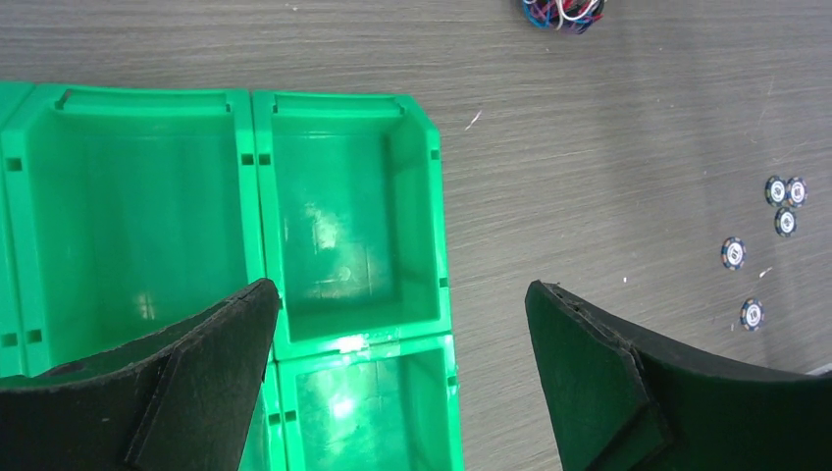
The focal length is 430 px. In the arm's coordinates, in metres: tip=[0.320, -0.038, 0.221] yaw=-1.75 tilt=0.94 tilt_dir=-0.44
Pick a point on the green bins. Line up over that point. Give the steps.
Green bins: pixel (344, 235)
Where the gripper would land: (324, 264)
Gap right in the image ≈ 0.016 m
Gap up in the image ≈ 0.023 m
Image right, in the arm's axes = (cos(yaw), sin(yaw)) = (cos(-1.75), sin(-1.75)) = (-0.178, -0.984)
Image up, in the arm's axes = (-sin(yaw), cos(yaw)) = (0.984, -0.178)
Move = gap right × image right + gap up × image up = 0.016 × (-0.178, -0.984) + 0.023 × (0.984, -0.178) = (0.020, -0.020) m
New position = tip + move = (0.320, -0.038) + (0.020, -0.020) = (0.340, -0.058) m
Length of the move = √(0.020² + (-0.020)²) = 0.028 m
Already lined up (within 0.02 m)? 0.028 ≥ 0.02, so no
